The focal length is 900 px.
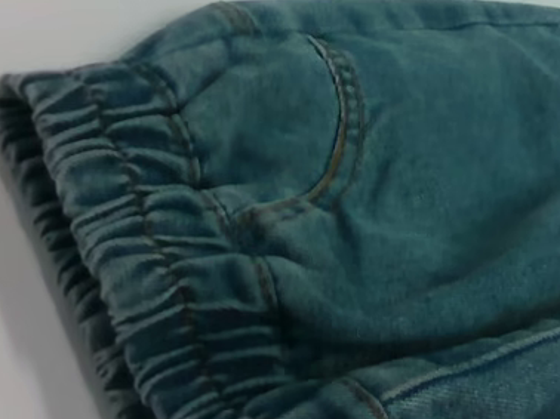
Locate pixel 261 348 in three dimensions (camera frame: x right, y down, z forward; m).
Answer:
(-0.004, 0.034, 0.223)

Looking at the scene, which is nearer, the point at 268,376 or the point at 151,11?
the point at 268,376

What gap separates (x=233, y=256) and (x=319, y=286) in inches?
0.96

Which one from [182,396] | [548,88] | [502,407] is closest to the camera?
[182,396]

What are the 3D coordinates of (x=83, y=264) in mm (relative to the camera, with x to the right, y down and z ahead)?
(-48, 13, 226)

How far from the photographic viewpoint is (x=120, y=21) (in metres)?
0.294

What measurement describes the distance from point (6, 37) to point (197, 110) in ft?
0.196

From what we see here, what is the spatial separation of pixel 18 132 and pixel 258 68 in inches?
3.10

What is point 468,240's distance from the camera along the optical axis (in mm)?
296

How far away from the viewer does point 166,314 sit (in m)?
0.215

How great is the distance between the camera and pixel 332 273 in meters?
0.244

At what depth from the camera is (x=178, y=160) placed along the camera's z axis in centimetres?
24.7

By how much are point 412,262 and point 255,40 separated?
0.094 meters

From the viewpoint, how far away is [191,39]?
284 millimetres

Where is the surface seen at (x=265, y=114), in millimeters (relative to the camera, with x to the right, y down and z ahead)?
(-4, -29, 276)

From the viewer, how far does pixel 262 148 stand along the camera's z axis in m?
0.273

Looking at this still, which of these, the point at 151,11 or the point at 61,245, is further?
the point at 151,11

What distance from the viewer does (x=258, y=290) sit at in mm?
227

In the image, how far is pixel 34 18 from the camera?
27.7cm

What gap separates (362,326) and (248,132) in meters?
0.070

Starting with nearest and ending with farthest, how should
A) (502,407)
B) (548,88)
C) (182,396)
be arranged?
(182,396)
(502,407)
(548,88)

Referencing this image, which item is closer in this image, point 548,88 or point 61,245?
point 61,245

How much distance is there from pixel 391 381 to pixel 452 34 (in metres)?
0.187
